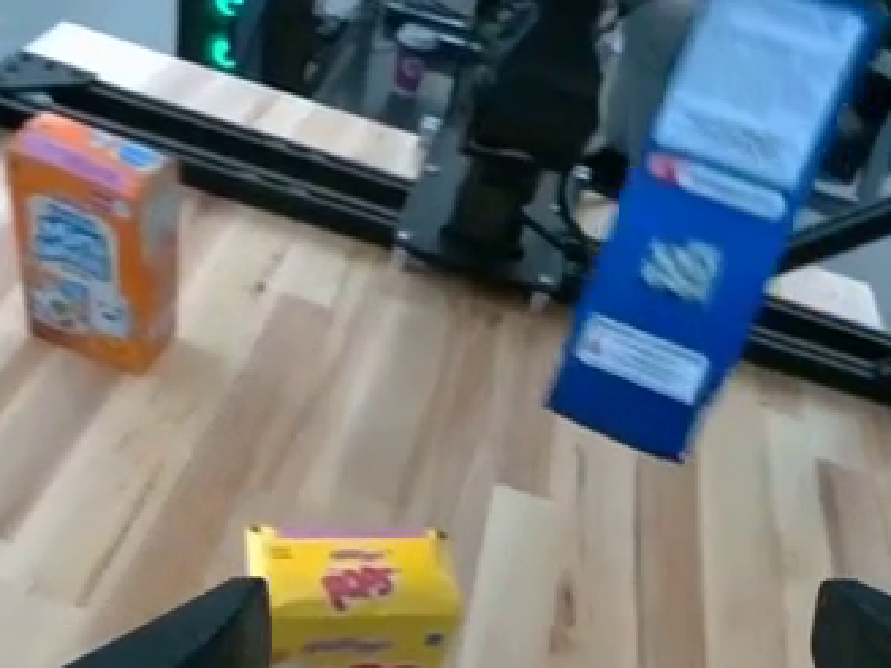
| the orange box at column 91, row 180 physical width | 8.0 cm |
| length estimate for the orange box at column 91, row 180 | 12.8 cm |
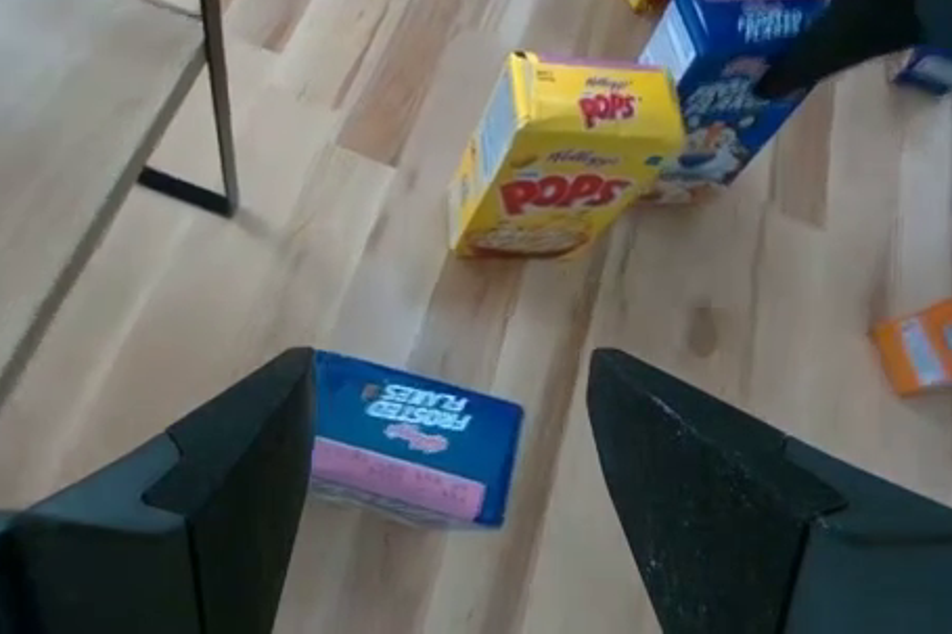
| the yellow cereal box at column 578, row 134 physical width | 8.9 cm |
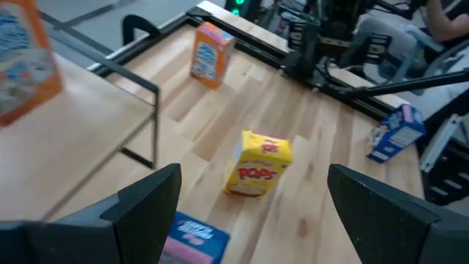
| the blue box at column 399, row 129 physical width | 7.3 cm |
